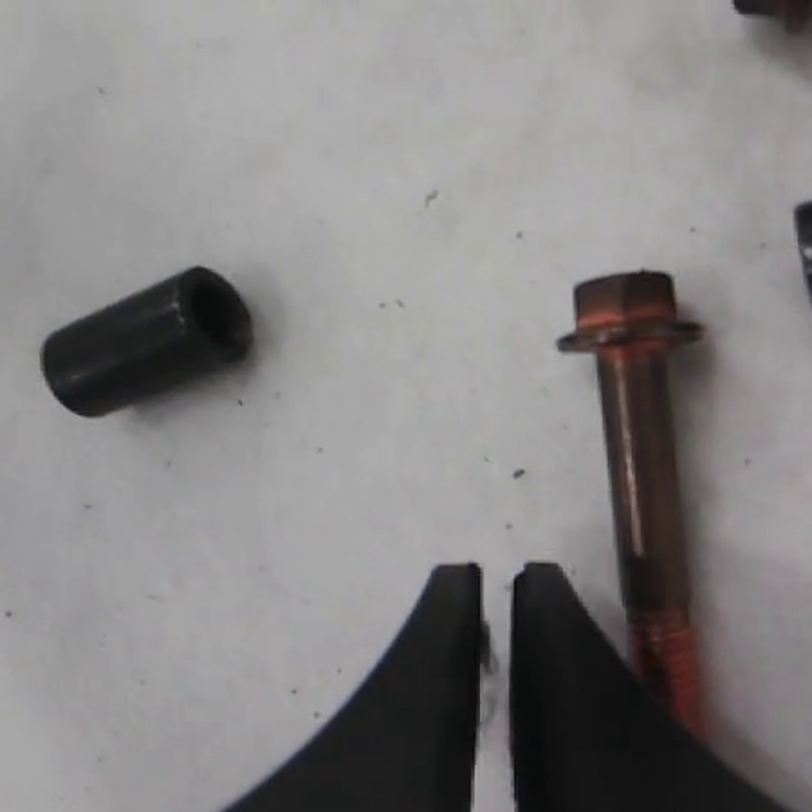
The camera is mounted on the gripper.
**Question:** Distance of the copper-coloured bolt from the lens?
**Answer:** 12.3 centimeters

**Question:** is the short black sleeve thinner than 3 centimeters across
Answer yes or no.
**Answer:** yes

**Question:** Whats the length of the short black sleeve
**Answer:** 3.8 centimeters

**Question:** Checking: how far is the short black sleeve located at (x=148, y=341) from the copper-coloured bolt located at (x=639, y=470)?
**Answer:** 8.7 centimeters

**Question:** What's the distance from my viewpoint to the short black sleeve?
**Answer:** 15.2 centimeters

